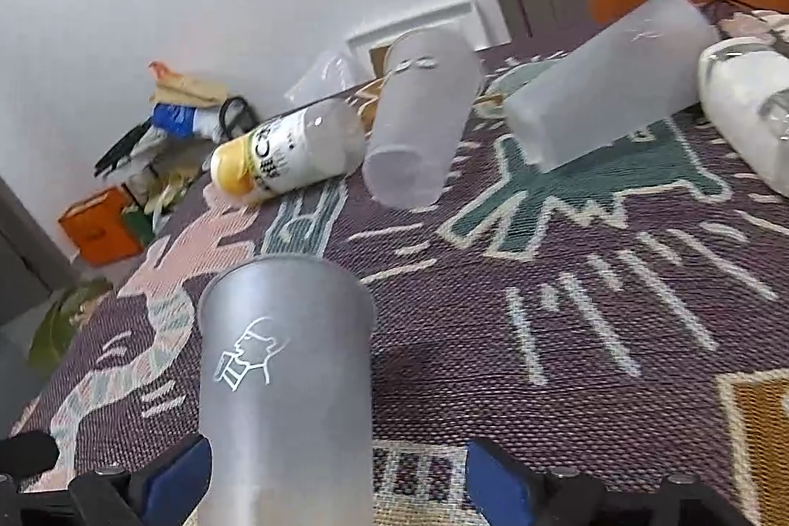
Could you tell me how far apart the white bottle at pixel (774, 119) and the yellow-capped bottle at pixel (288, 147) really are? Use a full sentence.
Going straight from the white bottle at pixel (774, 119) to the yellow-capped bottle at pixel (288, 147) covers 13.4 inches.
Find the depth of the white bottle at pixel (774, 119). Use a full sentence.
The white bottle at pixel (774, 119) has a depth from the camera of 7.5 inches.
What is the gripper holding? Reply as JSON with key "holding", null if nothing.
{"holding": null}
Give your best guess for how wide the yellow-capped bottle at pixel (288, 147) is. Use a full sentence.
The real width of the yellow-capped bottle at pixel (288, 147) is roughly 2.5 inches.
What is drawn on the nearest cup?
white line drawing of a person drinking
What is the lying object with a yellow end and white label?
a bottle
